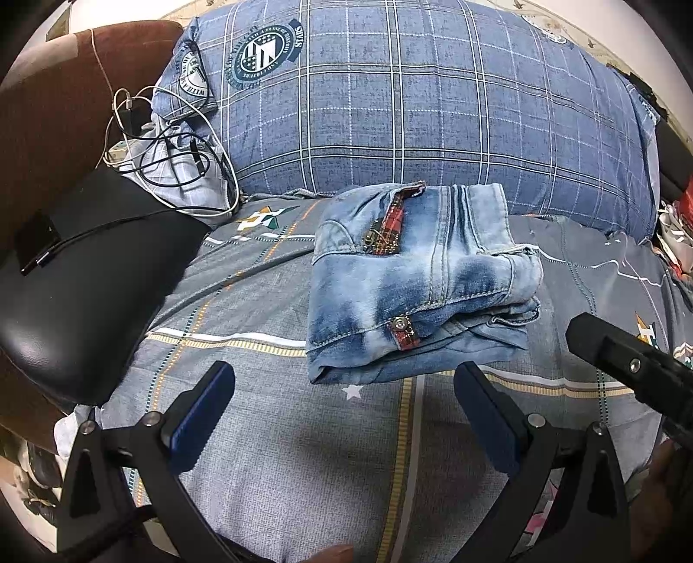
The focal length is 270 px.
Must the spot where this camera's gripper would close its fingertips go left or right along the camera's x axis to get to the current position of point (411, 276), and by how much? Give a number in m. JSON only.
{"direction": "right", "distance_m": 0.043}

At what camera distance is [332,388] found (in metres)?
0.199

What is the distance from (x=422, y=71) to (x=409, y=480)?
0.511 metres

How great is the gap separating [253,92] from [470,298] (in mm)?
453

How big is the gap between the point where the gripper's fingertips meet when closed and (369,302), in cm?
4.5

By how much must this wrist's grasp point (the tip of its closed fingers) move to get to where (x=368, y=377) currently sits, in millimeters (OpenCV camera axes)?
(19, 35, 66)

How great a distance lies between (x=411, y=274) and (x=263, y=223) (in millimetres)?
285

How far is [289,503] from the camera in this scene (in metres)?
0.137

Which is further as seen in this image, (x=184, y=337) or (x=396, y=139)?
(x=396, y=139)

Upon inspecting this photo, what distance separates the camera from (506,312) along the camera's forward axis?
180 millimetres

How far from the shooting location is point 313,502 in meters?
0.138

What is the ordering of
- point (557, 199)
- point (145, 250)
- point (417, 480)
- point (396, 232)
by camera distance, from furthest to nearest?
point (557, 199)
point (145, 250)
point (396, 232)
point (417, 480)

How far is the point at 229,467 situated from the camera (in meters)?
0.152

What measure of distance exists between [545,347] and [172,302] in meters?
0.418

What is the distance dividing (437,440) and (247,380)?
158 mm

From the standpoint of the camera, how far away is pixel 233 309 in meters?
0.262

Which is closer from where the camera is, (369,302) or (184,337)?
(369,302)

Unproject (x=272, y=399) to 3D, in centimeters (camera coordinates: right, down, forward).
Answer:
(-5.6, 8.9, 19.3)

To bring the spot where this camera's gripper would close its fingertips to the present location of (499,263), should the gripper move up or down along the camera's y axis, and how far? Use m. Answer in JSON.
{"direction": "up", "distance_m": 0.050}

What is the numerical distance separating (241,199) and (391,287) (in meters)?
0.384

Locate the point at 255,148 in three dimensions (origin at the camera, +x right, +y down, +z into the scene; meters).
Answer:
(-0.152, -0.237, 0.397)

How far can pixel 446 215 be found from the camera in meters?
0.228

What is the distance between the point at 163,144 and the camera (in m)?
0.322

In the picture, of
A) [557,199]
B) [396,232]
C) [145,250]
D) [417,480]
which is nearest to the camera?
[417,480]

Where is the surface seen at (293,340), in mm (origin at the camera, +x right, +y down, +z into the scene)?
(-45, 47, 232)

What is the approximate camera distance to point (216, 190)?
1.232ft

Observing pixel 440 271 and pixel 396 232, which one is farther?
pixel 396 232
